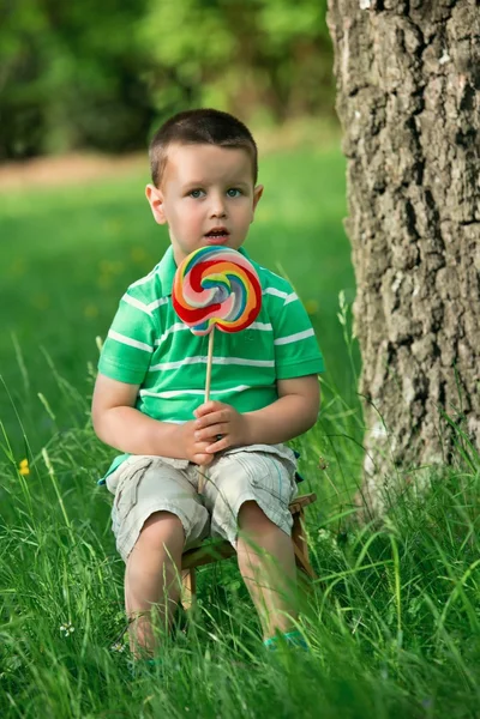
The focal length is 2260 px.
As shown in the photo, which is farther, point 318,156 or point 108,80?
point 108,80

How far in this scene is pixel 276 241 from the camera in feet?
65.5

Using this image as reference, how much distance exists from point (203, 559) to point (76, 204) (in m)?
25.2

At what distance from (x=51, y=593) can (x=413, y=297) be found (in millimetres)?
1635

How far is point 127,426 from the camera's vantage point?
5594 mm

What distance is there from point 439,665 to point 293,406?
1200mm

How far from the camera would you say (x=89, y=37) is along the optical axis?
60.6m

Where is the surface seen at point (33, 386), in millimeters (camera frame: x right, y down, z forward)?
(-1109, 145, 12127)

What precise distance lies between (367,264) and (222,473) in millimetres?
1536

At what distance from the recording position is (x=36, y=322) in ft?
50.9

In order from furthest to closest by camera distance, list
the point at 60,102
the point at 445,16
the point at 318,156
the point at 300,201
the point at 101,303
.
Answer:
the point at 60,102
the point at 318,156
the point at 300,201
the point at 101,303
the point at 445,16

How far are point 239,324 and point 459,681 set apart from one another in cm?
142

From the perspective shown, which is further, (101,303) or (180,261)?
(101,303)

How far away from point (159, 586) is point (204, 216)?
0.99 metres

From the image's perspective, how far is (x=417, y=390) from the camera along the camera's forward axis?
6.59 metres

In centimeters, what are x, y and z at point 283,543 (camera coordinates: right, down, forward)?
(10, 43, 525)

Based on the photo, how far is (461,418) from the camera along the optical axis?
6.50 m

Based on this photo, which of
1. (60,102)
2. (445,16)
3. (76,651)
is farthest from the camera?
(60,102)

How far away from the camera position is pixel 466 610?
191 inches

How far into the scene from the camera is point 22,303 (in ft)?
56.2

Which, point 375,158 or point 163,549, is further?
point 375,158

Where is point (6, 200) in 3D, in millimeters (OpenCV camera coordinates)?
(-3432, -2338, 33281)

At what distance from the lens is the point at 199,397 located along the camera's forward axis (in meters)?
5.68
